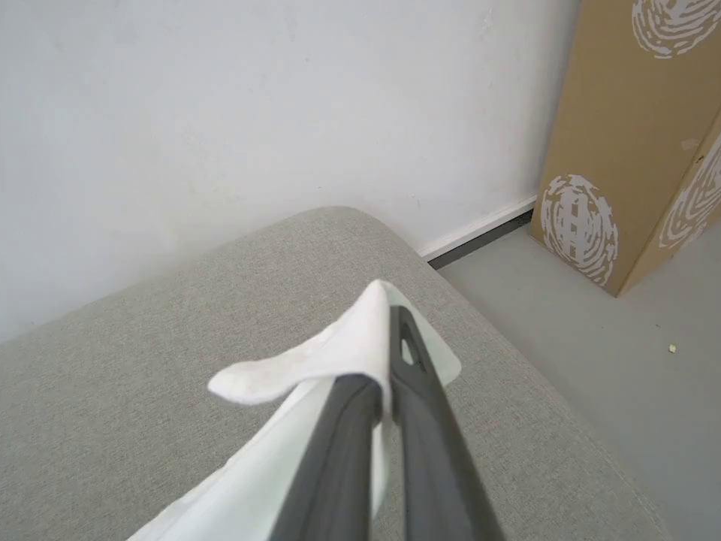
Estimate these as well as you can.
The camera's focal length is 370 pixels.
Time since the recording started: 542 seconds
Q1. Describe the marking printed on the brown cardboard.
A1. White fingerprint-like swirling lines

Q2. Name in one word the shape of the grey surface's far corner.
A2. Rounded

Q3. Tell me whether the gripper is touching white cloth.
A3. Yes, the gripper is holding a piece of white cloth.

Q4. Looking at this photo, is the cardboard box @ (631, 143) farther from the camera than the spot at (544, 219)? Reply YES or NO.
A4. NO

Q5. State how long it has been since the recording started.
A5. 542 seconds

Q6. Which is the closer of the two, the spot at (535, 342) or the spot at (254, 175)?
A6. The spot at (254, 175)

Q7. The grey floor @ (699, 390) or the spot at (677, 53), which one's closer?
A7. The spot at (677, 53)

